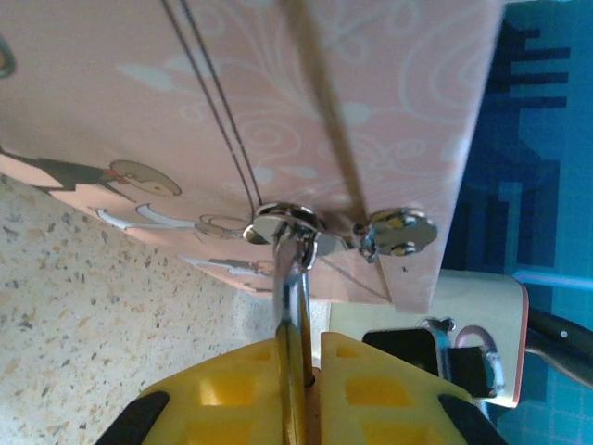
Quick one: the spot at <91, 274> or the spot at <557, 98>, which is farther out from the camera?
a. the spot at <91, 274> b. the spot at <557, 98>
b
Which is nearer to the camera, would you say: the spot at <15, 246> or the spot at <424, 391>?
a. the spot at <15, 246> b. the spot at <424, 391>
b
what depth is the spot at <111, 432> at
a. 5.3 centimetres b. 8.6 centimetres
a
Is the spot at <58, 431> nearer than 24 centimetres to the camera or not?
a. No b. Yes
b
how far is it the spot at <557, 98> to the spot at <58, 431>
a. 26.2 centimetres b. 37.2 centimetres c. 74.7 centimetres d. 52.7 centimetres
c
